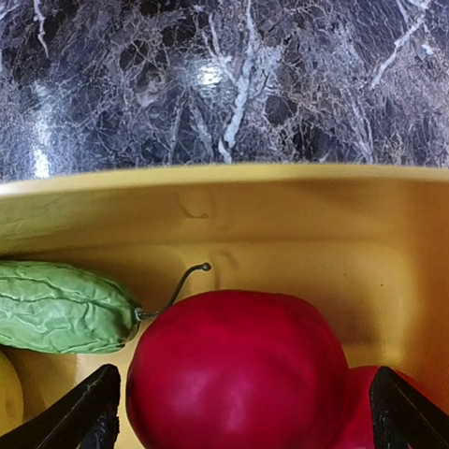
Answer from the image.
1. Pushing the green gourd leftward: does that bring it nearer the image centre?
No
2. If this photo were mirrored horizontally, would the green gourd appear to the right or left of the red fruit located at (236,369)?
Right
